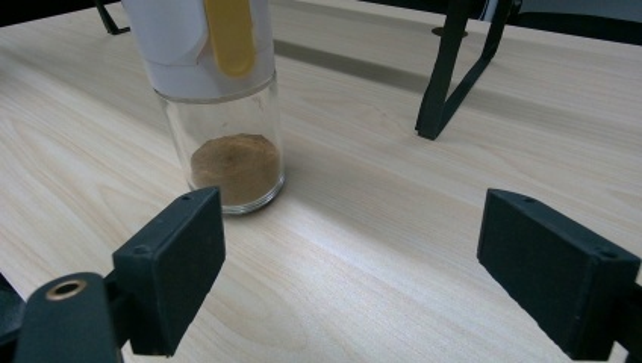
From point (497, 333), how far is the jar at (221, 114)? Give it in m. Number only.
0.183
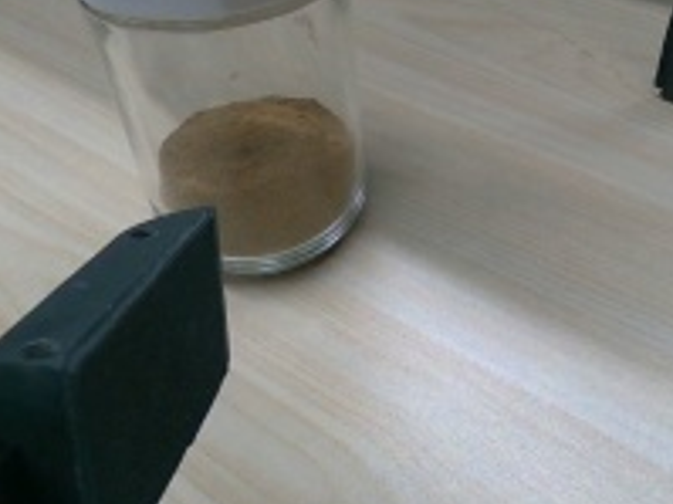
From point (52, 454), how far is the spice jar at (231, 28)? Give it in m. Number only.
0.132
